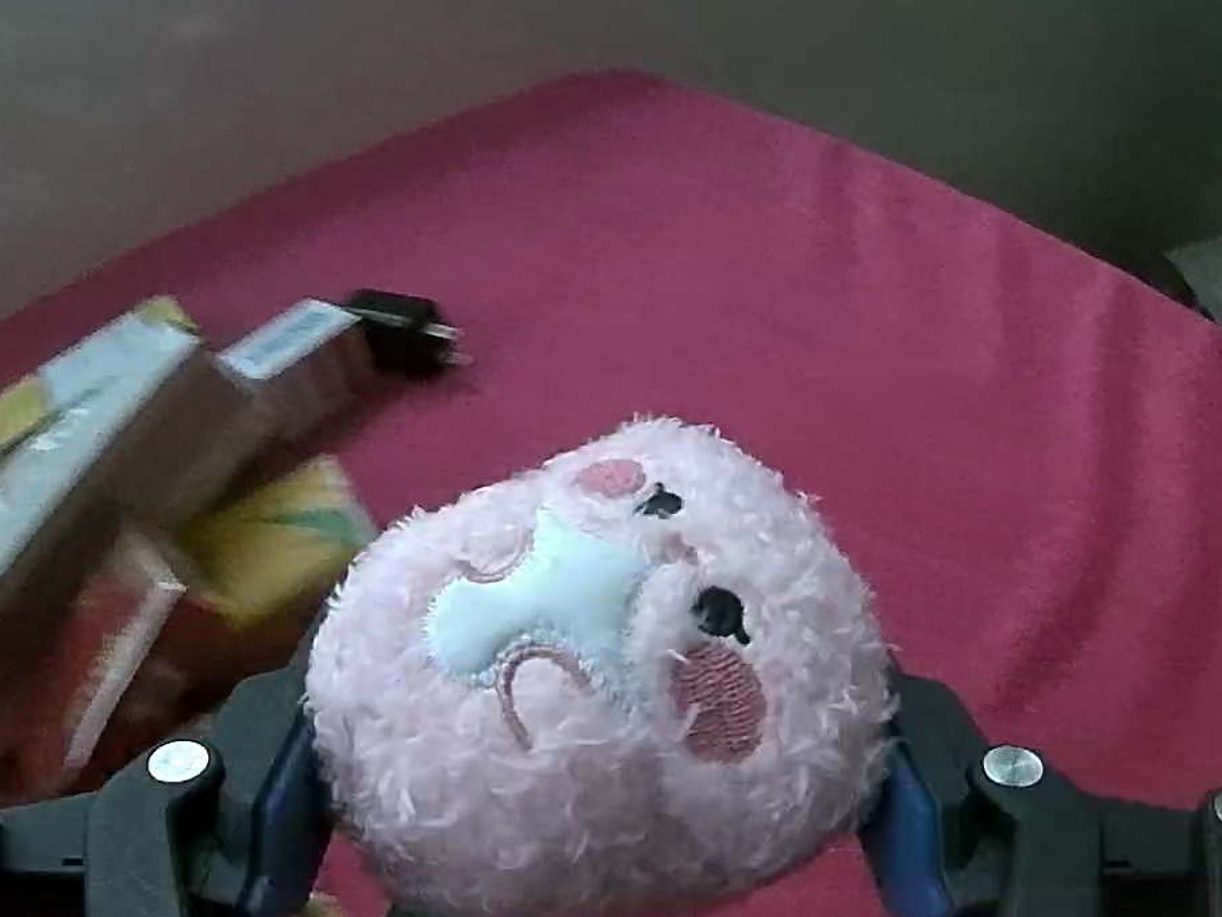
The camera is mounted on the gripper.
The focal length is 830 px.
The black plug located at column 406, row 315 is approximately 4 cm in width.
Comparing how far the pink plush face toy located at column 602, row 667 and the black plug located at column 406, row 315 are from the camera, the nearer is the pink plush face toy.
